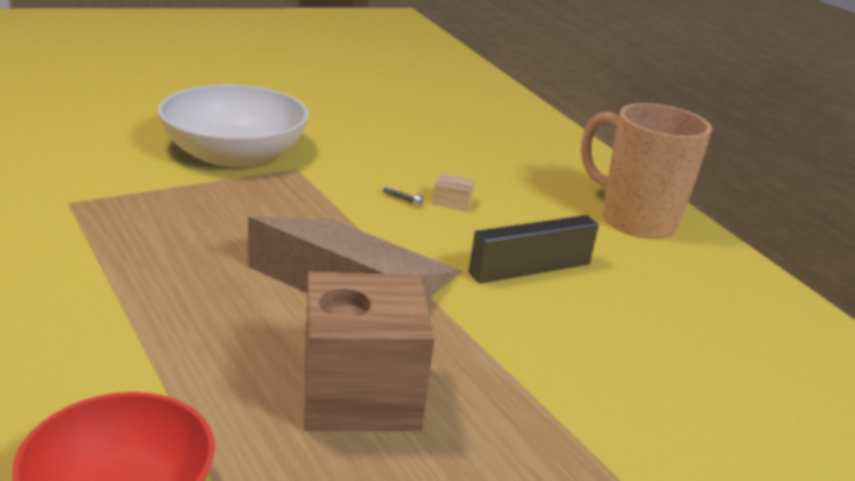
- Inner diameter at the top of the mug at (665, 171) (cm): 7
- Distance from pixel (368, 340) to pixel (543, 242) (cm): 23
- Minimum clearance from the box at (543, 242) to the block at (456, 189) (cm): 9
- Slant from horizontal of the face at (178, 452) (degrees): 43
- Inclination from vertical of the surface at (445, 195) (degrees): 0
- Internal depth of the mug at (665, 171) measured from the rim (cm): 9
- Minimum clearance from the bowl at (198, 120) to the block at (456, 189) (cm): 13
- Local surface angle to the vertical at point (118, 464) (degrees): 90
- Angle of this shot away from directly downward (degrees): 61
